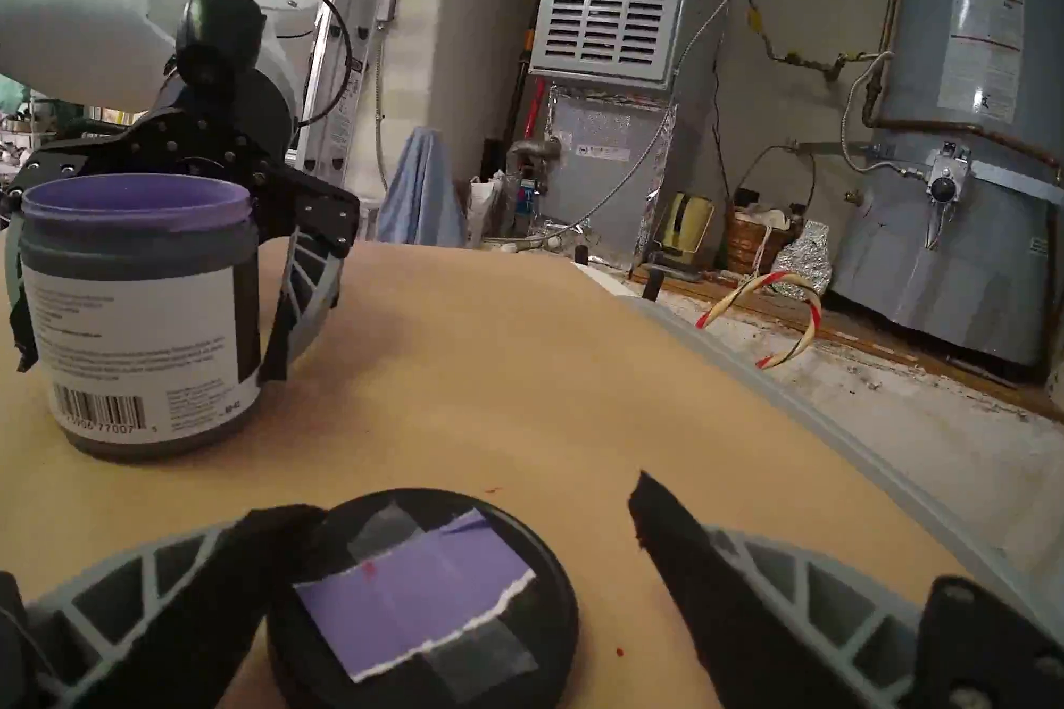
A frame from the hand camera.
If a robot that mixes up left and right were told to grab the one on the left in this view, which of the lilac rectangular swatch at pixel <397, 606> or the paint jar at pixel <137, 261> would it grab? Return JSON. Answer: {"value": "the lilac rectangular swatch"}
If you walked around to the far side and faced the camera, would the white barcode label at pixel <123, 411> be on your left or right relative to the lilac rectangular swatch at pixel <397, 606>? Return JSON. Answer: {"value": "right"}
